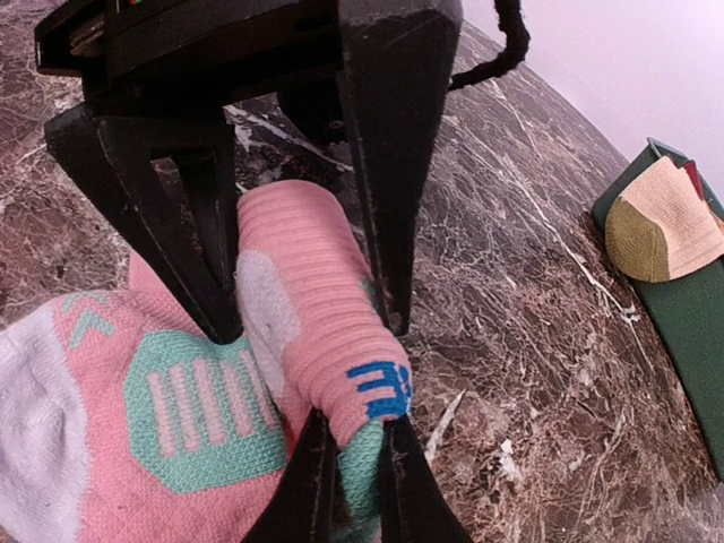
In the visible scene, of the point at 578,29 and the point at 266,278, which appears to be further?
the point at 578,29

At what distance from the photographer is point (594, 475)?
0.15m

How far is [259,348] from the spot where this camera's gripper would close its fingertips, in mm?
32

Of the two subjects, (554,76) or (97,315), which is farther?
(554,76)

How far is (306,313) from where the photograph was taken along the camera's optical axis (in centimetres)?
8.7

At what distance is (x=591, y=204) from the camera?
0.30 meters

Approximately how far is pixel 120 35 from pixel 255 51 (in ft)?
0.10

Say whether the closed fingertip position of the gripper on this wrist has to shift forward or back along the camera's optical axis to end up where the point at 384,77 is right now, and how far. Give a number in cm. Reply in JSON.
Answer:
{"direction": "back", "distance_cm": 2.1}

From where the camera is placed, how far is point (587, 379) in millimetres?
181

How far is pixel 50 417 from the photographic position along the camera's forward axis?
7.4 cm

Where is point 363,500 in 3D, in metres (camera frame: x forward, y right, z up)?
(0.066, 0.002, -0.044)

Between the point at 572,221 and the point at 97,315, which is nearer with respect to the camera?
the point at 97,315

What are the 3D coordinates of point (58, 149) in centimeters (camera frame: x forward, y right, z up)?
(7.4, -7.2, 3.0)

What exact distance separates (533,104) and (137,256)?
0.43m

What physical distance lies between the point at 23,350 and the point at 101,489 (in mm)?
41

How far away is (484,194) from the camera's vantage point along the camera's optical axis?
0.753 feet

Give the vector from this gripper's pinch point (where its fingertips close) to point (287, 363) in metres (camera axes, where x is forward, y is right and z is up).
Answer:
(0.006, -0.015, 0.009)

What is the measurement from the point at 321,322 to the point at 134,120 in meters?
0.07

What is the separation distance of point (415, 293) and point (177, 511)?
0.12 m

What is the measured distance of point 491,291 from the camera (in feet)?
0.61

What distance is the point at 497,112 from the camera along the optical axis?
31.6 cm

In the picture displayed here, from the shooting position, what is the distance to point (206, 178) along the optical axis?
117 millimetres

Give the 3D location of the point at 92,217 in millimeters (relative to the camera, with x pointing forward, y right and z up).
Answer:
(125, -99, 21)

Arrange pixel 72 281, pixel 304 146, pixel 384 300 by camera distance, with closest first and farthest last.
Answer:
pixel 384 300 < pixel 72 281 < pixel 304 146

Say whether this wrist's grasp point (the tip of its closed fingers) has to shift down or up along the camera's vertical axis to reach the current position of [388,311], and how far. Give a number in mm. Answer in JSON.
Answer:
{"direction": "up", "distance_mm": 21}

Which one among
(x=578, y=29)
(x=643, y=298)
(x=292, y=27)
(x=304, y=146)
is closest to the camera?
(x=292, y=27)

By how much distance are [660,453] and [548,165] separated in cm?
24.5
